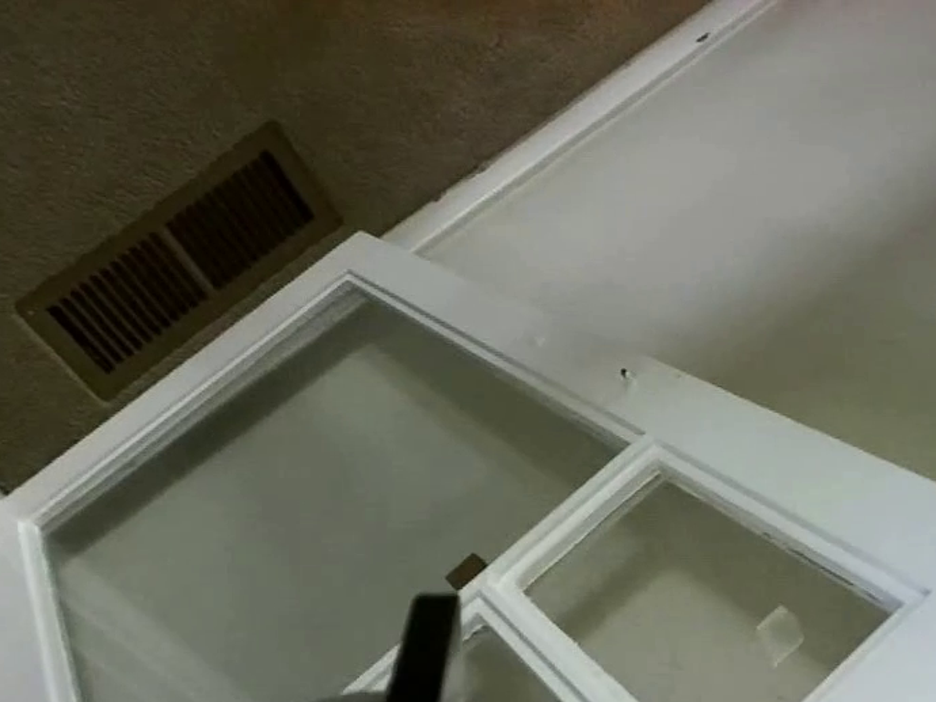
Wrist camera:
the depth at the floor vent?
A: 53.6 cm
B: 107.5 cm
-> B
